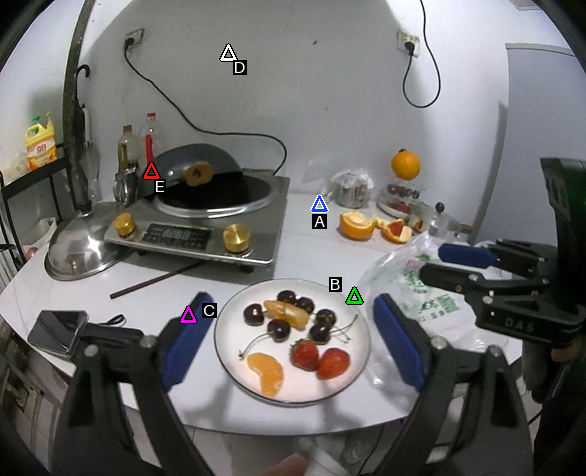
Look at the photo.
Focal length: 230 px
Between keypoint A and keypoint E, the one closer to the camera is keypoint E.
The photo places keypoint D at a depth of 21 inches.
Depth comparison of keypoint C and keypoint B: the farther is keypoint B.
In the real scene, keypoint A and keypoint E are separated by 20 inches, point to point.
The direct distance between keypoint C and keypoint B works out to 12 inches.
